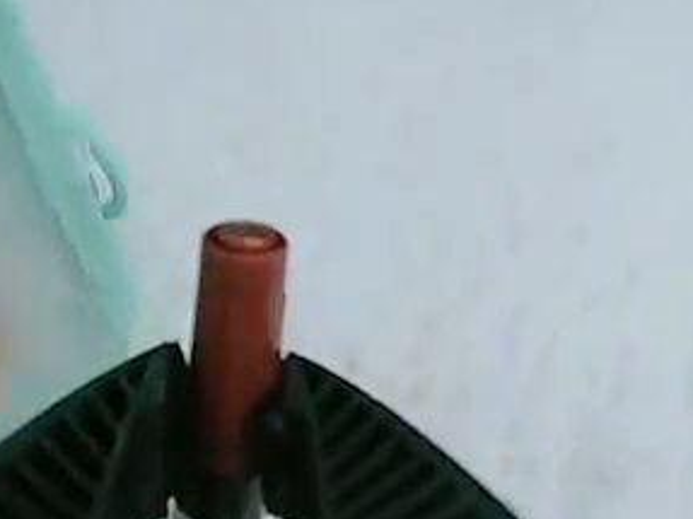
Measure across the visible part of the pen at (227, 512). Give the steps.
Actual size ≈ 1.1 cm
Opposite edges: (175, 506), (259, 517)
Size in the image = √((259 - 175)² + (517 - 506)²) = 85 px
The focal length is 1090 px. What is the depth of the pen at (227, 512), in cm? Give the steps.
Depth = focal length · actual size / size in the image = 1090 · 1.1 / 85 = 14.1 cm
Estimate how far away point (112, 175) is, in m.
0.340
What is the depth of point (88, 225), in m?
0.328
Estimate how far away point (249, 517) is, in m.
0.137
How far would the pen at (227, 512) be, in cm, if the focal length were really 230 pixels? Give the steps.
Depth = focal length · actual size / size in the image = 230 · 1.1 / 85 = 3.0 cm
